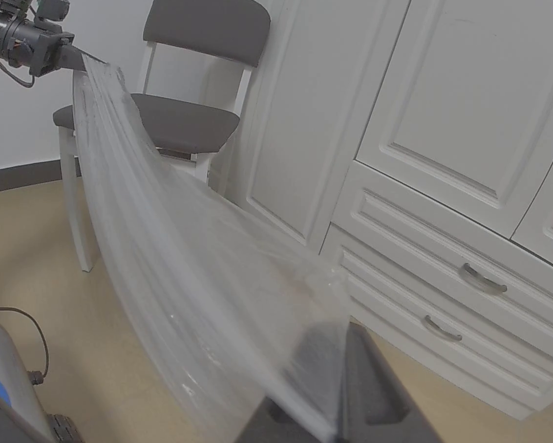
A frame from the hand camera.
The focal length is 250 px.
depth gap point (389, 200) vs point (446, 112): 136 millimetres
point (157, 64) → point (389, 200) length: 1139 millimetres
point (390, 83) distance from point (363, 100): 76 millimetres
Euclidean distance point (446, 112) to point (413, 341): 589 millimetres
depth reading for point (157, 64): 997 millimetres
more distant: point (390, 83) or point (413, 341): Point (413, 341)
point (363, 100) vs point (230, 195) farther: Point (230, 195)
